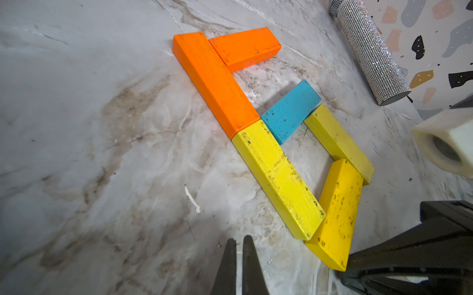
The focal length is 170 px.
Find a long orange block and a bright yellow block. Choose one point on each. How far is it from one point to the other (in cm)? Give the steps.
Long orange block: pixel (214, 81), depth ≈ 13.2 cm
Bright yellow block: pixel (279, 178), depth ≈ 12.5 cm
Gap across the image ≈ 8.7 cm
Depth gap = 13.2 − 12.5 = 0.7 cm
Straight-line distance = √(gap across the image² + depth gap²) = √(8.7² + 0.7²) = 8.7 cm
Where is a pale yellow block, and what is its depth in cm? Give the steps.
Pixel: (337, 143)
Edges: (313, 112), (370, 182)
Span in pixels = √((370 − 313)² + (182 − 112)²) = 90 px
Actual span ≈ 9.0 cm
Depth = focal length × actual span / span in pixels = 170 × 9.0 / 90 = 17.0 cm
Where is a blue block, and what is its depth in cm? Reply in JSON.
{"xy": [289, 112], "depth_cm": 15.6}
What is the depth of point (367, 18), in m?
0.28
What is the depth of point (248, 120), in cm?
13.2
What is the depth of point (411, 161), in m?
0.26
